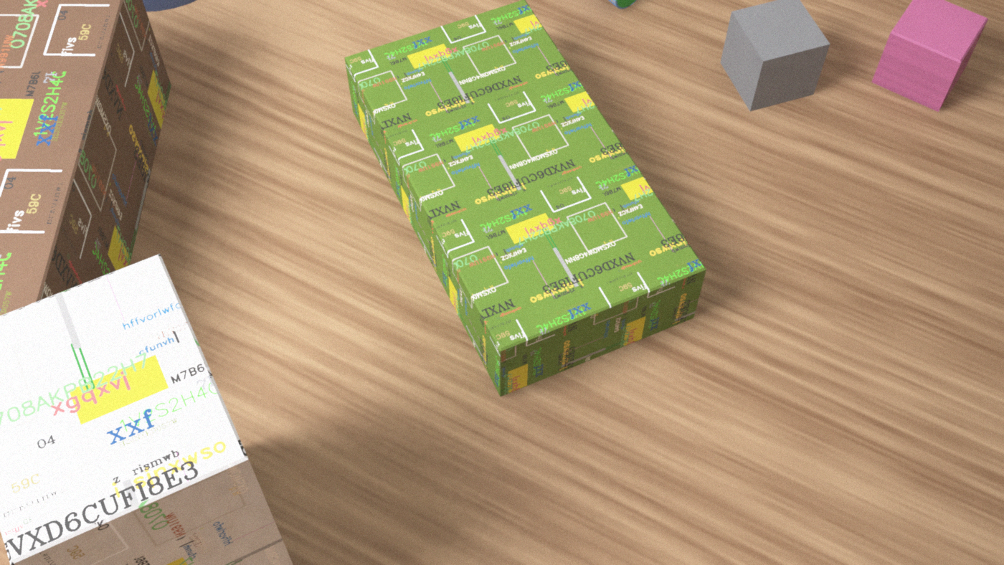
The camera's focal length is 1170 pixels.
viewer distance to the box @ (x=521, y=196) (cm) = 48
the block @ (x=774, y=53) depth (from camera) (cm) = 53
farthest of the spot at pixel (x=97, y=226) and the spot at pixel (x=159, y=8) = spot at pixel (x=159, y=8)
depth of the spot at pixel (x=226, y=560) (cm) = 36
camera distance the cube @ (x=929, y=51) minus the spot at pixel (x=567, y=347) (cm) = 7
